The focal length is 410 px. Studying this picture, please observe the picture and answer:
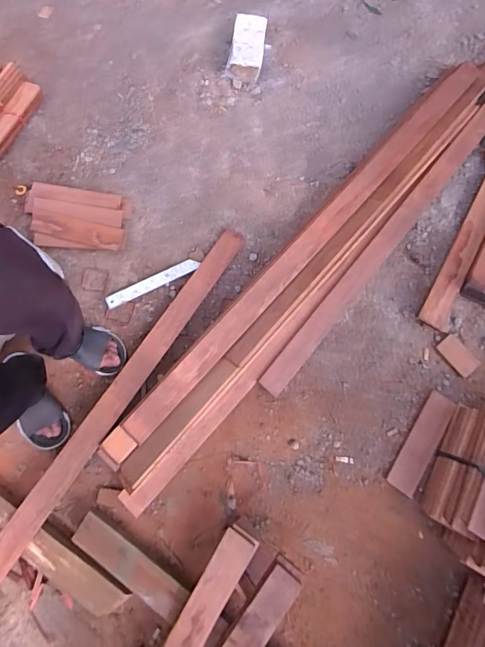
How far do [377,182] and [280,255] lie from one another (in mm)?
397

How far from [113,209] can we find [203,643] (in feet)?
3.309

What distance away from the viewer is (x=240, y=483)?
1.092 meters

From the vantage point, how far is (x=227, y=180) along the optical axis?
1212mm

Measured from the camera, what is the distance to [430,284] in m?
1.238

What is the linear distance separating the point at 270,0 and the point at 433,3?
61.6 centimetres

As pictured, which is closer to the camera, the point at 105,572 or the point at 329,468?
the point at 105,572

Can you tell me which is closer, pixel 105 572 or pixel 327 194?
pixel 105 572

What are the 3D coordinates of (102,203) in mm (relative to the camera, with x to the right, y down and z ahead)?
(-401, -349, 1081)

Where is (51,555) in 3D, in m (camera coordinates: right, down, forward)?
(-0.428, 0.496, 0.962)

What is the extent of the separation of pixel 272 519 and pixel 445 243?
887 mm

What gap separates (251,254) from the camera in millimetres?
1178

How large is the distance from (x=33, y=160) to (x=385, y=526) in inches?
54.94

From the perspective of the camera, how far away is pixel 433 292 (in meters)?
1.213

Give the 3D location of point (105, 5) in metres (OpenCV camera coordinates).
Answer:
(-0.512, -1.200, 1.295)

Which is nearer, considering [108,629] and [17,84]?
[108,629]

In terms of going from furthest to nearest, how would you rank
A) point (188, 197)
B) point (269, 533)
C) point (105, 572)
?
point (188, 197) > point (269, 533) > point (105, 572)

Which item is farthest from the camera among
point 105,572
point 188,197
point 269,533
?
point 188,197

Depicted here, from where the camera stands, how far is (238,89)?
4.116ft

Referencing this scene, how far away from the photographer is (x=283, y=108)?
1.276 metres

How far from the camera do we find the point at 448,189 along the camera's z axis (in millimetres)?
1276

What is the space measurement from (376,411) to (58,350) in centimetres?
82.5

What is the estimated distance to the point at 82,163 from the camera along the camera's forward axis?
45.47 inches
